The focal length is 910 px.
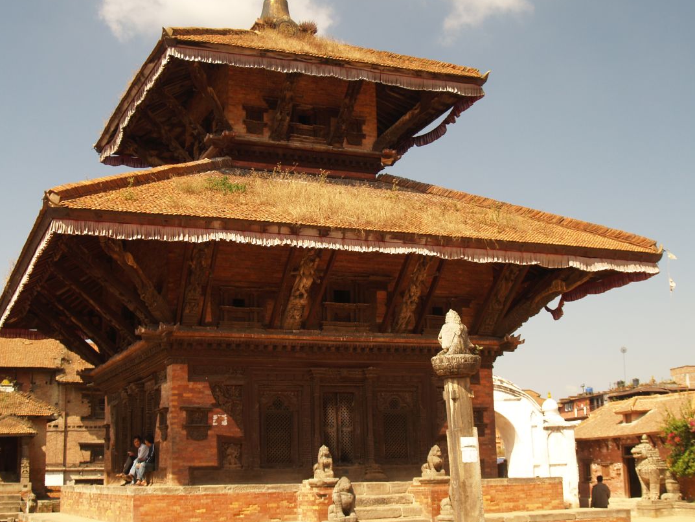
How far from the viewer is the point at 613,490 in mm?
39725

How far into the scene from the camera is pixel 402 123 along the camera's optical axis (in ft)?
70.7

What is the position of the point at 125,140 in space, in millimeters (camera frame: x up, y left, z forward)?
(3016, 5561, 22651)

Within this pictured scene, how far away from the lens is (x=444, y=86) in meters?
20.5

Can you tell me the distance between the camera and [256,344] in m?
17.2

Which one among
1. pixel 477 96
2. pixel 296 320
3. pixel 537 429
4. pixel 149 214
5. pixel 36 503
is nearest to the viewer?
pixel 149 214

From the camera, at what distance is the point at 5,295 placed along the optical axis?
1851 centimetres

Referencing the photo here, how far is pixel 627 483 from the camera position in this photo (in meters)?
39.3

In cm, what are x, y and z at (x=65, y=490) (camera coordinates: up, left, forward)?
(-527, 647, 2075)

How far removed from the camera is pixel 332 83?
20.8 meters

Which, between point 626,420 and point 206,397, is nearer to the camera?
point 206,397

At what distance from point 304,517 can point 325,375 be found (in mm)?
3196

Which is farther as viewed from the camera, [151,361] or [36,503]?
[36,503]

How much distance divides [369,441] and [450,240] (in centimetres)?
437

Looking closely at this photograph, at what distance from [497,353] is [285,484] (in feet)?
19.9

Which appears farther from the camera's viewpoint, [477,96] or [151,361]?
[477,96]

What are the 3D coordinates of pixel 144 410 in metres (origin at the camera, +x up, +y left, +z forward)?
(-3.10, 4.21, 18.74)

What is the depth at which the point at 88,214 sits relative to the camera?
47.3 ft

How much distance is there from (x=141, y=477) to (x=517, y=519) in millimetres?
6977

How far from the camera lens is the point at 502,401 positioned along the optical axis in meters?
36.6

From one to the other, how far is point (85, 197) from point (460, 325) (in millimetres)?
6478

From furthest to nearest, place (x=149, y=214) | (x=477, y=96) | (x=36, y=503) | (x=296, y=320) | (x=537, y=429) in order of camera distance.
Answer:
(x=537, y=429)
(x=36, y=503)
(x=477, y=96)
(x=296, y=320)
(x=149, y=214)

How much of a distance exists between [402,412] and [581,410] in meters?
50.3
